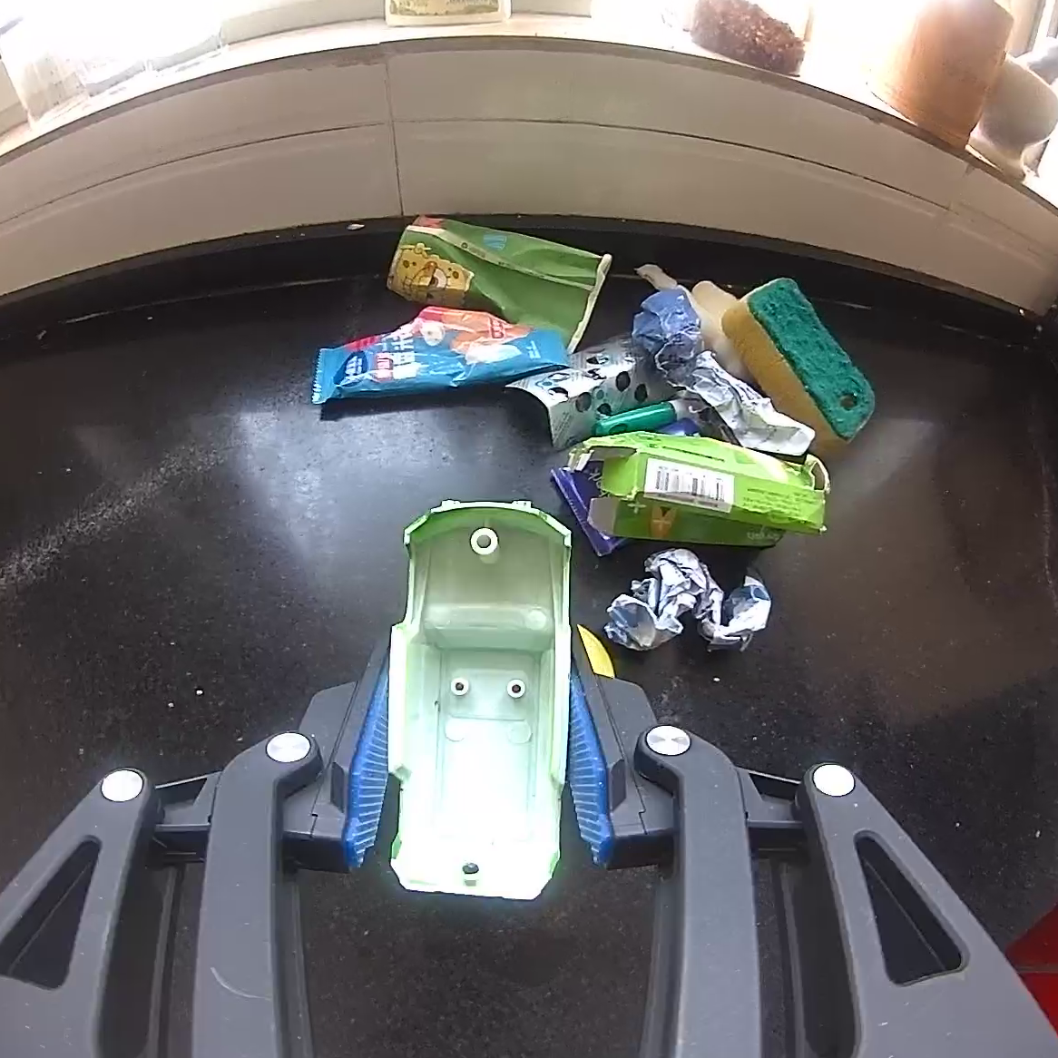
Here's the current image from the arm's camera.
A mislabeled point sits on the green pouch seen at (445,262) although it was supposed to mark the yellow-and-green scouring sponge. Is the mistake an offset to the left or right?
left
Where would you grab the yellow-and-green scouring sponge, its left or right side, to pull it out toward the nearest side edge of the image?
right
